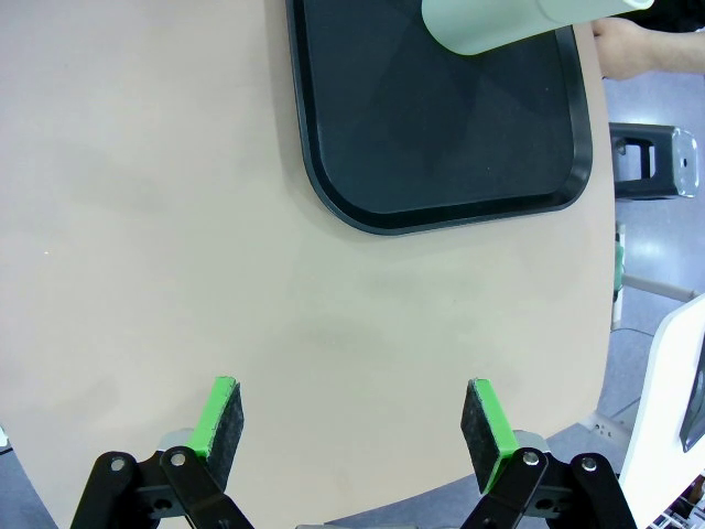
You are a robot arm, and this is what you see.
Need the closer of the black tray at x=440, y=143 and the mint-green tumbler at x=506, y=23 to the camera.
The nearer one is the mint-green tumbler.
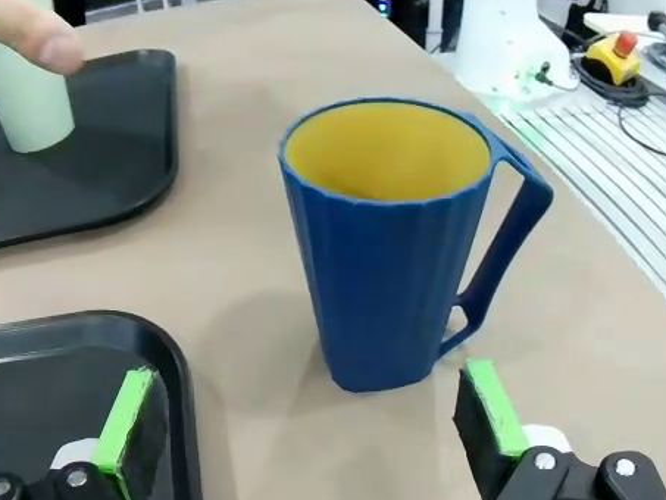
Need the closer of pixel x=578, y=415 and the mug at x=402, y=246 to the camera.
The nearer one is the mug at x=402, y=246.
